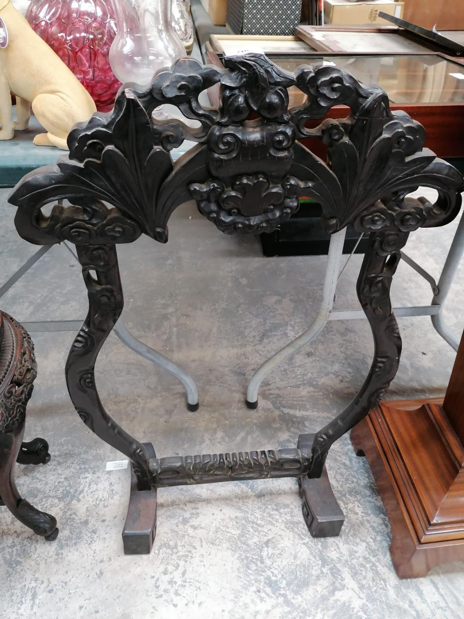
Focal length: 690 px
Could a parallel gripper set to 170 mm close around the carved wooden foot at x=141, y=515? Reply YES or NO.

YES.

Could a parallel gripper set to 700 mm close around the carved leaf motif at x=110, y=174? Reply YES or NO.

YES.

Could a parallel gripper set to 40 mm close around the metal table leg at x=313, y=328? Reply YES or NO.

YES.

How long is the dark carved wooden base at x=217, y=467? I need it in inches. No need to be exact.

18 in.

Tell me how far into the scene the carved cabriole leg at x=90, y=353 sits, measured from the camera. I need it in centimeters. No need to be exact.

138 cm.

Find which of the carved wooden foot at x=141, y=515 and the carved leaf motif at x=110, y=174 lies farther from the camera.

The carved wooden foot.

